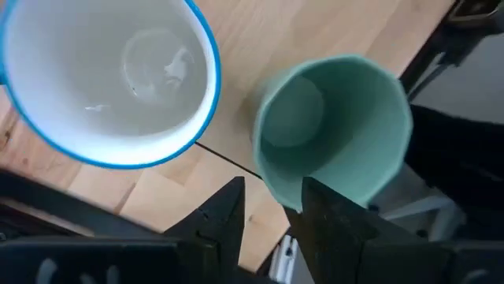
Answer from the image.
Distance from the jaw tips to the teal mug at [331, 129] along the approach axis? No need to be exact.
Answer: 11 cm
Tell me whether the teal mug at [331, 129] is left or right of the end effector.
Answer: right
